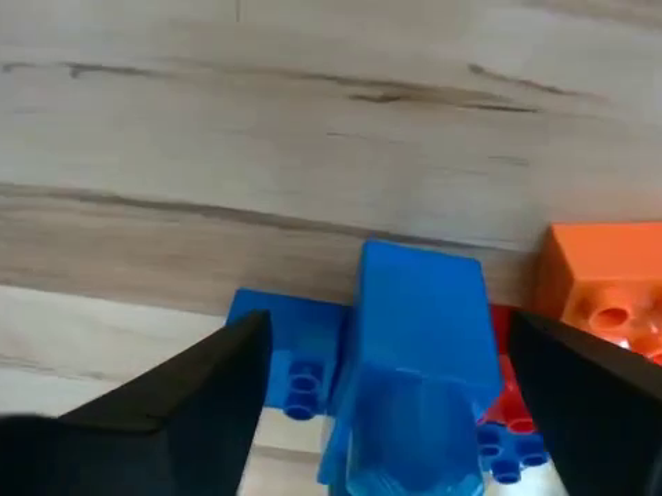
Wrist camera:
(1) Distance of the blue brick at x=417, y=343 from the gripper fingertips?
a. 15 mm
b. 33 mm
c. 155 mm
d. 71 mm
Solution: a
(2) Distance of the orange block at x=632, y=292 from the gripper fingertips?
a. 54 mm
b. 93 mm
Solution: a
